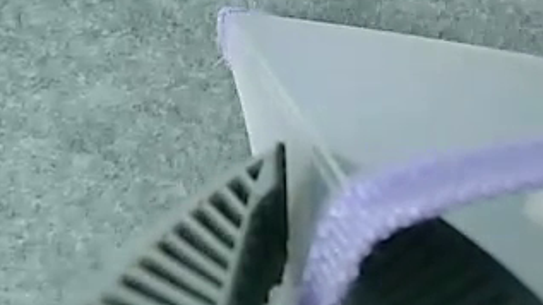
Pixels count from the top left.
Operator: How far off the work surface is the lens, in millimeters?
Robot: 310
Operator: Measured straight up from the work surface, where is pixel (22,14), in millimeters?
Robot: 0
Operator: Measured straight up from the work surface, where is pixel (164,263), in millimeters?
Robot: 204
